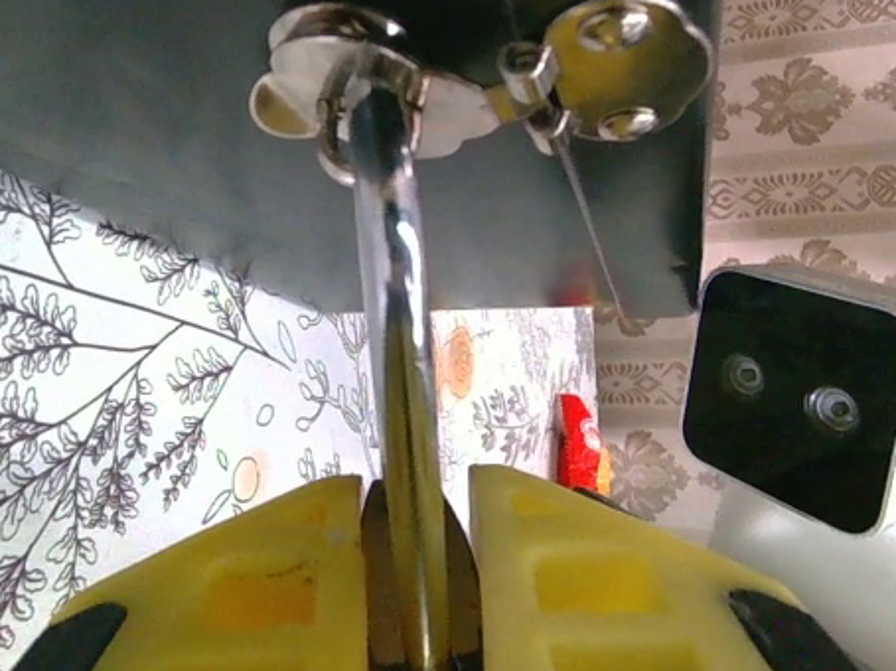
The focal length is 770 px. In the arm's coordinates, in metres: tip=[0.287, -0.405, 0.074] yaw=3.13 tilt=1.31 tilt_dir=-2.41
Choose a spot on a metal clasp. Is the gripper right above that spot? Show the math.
Metal clasp: pixel (366, 97)
Spot straight below the gripper: (72, 499)
Offset right in the image ~ -0.032 m (measured parallel to the ground, though from here the point appears right of the landing spot)
Offset up in the image ~ 0.039 m
Image right, in the arm's axes = (cos(yaw), sin(yaw)) = (cos(3.13), sin(3.13)) = (-1.000, 0.012)
Image up, in the arm's axes = (-sin(yaw), cos(yaw)) = (-0.012, -1.000)
Move = offset right * image right + offset up * image up = -0.032 * (-1.000, 0.012) + 0.039 * (-0.012, -1.000) = (0.032, -0.039) m
New position = tip + move = (0.287, -0.405) + (0.032, -0.039) = (0.319, -0.444) m
Distance to move = sqrt(0.032**2 + (-0.039)**2) = 0.050 m
Lined up (within 0.02 m)? 0.050 >= 0.02, so no
